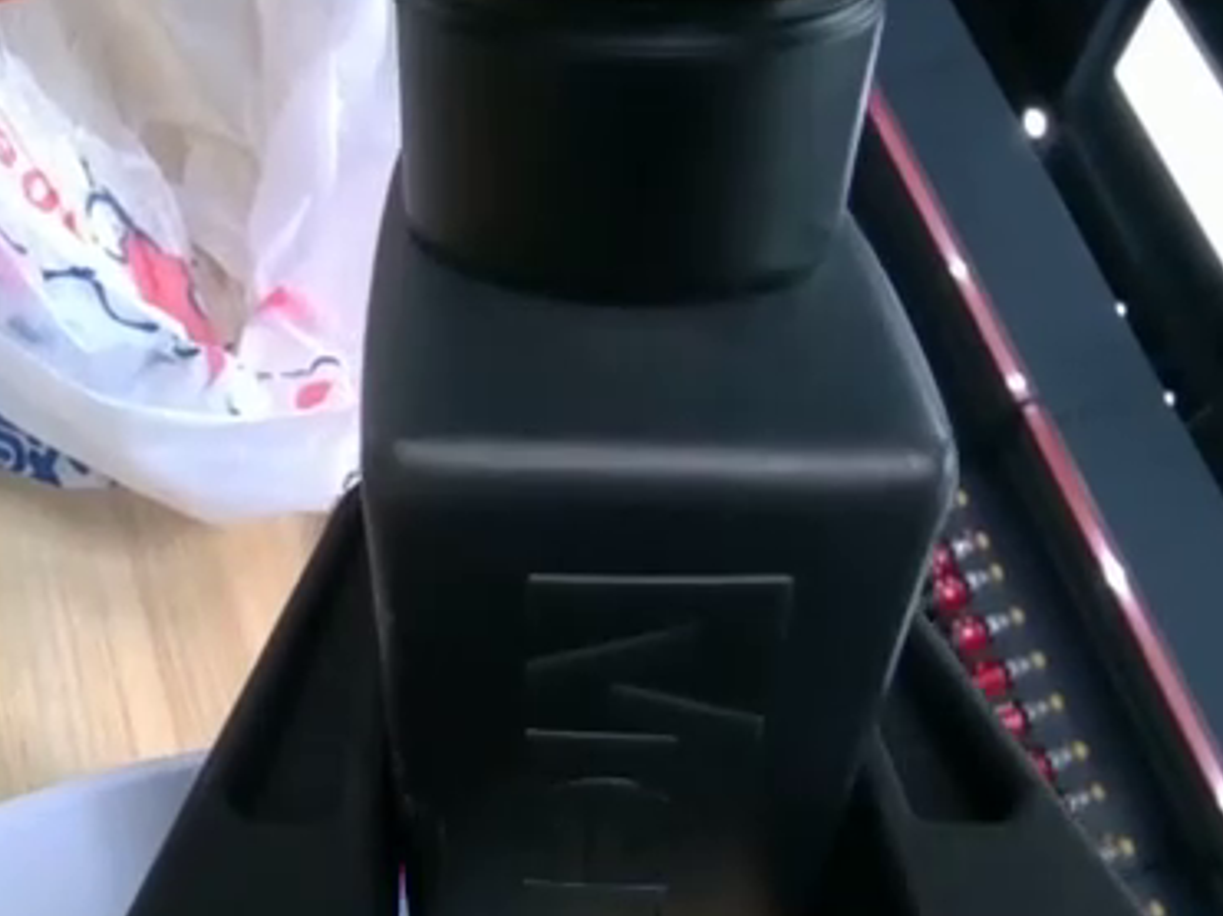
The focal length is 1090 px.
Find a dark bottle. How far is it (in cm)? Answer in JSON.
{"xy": [660, 479], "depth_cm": 5.9}
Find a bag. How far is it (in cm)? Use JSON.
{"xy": [60, 159], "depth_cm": 29.6}
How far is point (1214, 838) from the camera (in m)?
1.718
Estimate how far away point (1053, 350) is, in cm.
204.5
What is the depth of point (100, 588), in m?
0.232
